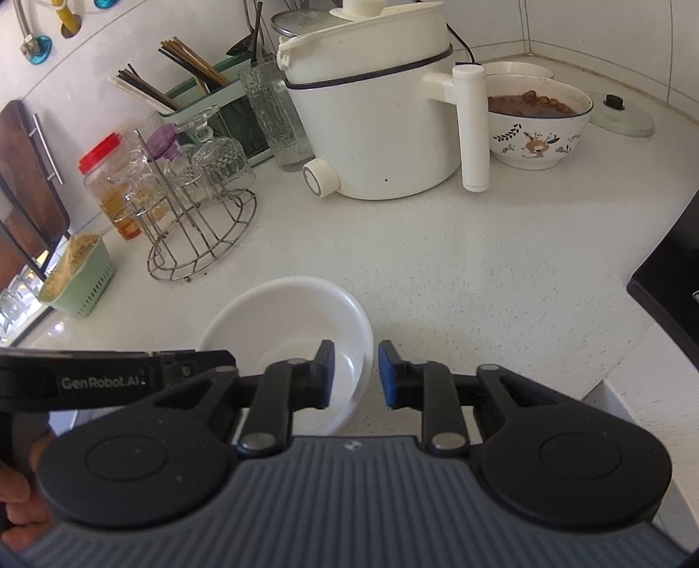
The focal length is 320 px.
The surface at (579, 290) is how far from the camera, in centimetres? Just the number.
18.9

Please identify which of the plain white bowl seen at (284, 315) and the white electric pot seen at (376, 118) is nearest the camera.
plain white bowl

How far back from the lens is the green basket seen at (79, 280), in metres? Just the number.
0.304

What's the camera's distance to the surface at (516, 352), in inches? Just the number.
7.0

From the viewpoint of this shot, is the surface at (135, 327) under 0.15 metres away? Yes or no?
No.

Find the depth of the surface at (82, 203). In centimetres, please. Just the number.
44.8

